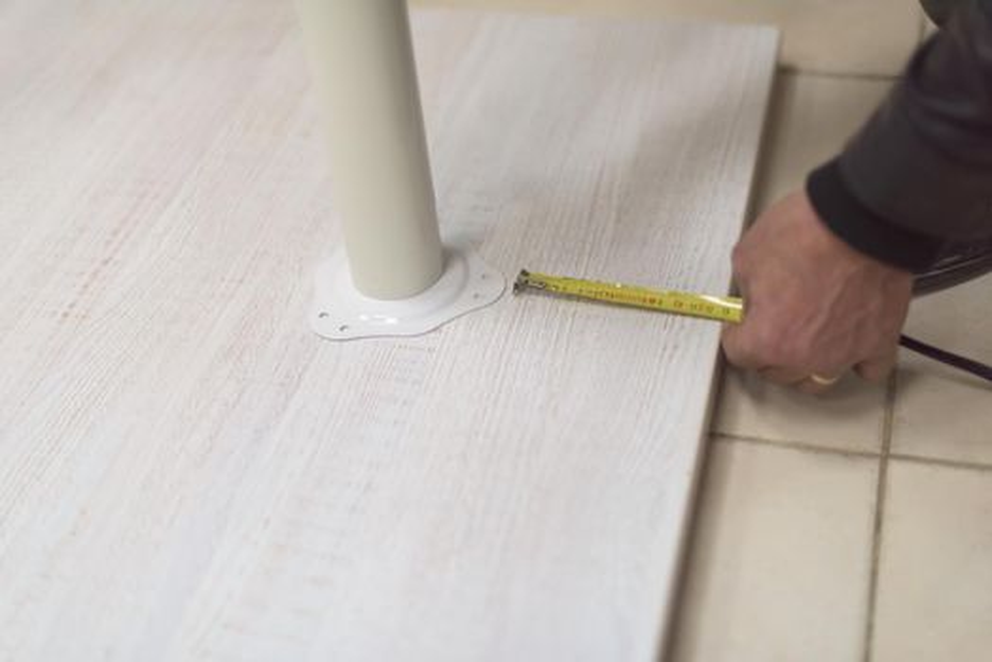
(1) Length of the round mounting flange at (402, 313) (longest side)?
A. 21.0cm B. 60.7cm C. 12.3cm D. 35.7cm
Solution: C. 12.3cm
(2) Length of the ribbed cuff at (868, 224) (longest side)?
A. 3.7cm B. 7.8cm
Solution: B. 7.8cm
